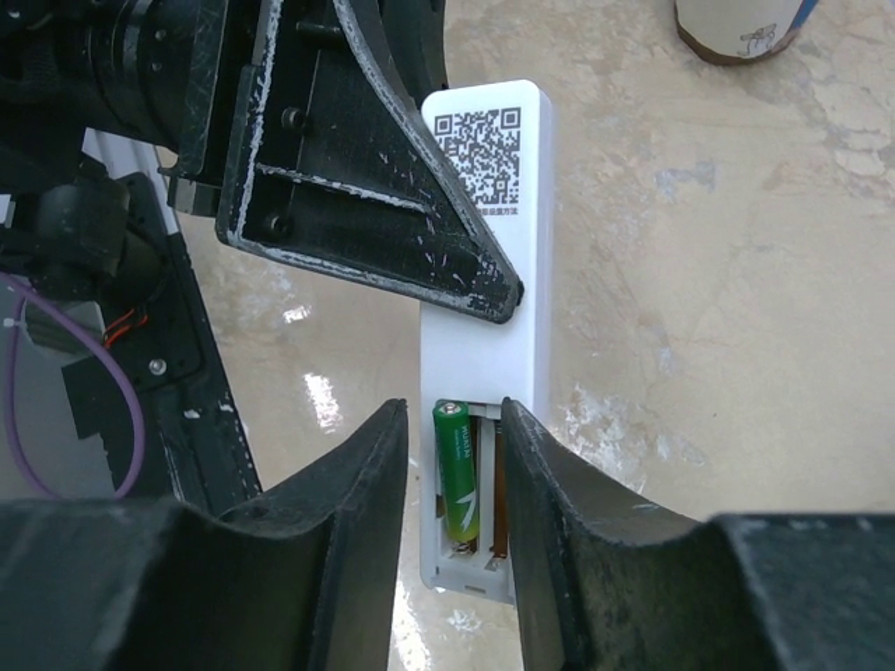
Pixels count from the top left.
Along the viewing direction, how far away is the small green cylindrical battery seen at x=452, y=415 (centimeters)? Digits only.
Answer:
15.4
